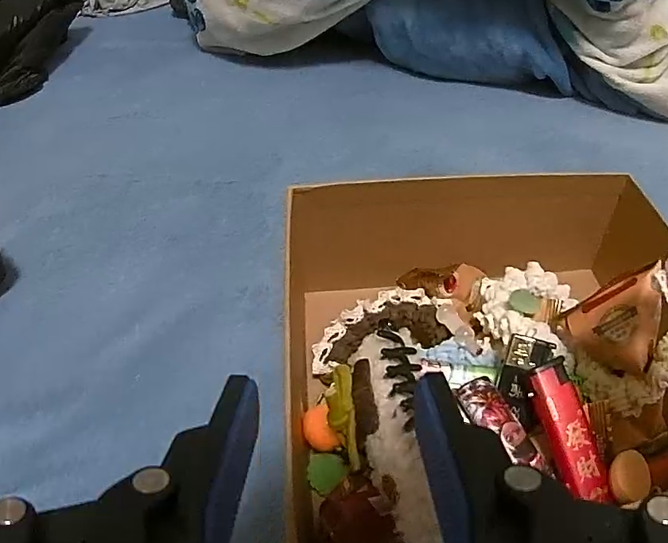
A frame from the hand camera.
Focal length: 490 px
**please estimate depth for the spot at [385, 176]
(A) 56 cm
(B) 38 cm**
(B)

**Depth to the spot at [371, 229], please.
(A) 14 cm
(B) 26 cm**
(B)

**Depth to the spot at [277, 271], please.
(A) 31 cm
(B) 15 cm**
(A)

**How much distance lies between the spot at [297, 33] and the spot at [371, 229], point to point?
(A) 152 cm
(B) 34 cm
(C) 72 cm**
(B)

